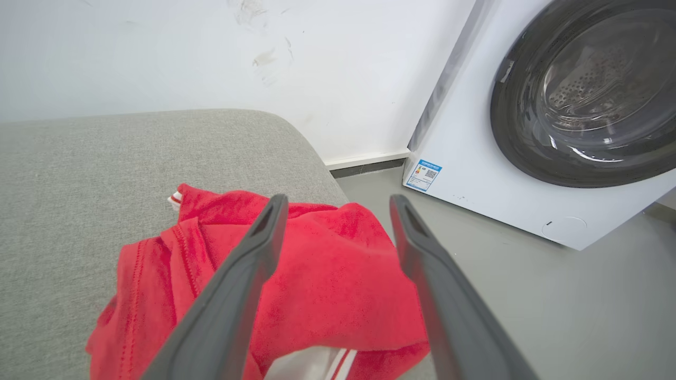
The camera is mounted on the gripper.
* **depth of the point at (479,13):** 0.588 meters
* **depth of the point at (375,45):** 0.580 meters
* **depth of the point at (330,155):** 0.754 meters
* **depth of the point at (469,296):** 0.067 meters
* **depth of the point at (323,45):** 0.532 meters
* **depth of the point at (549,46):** 0.505 meters
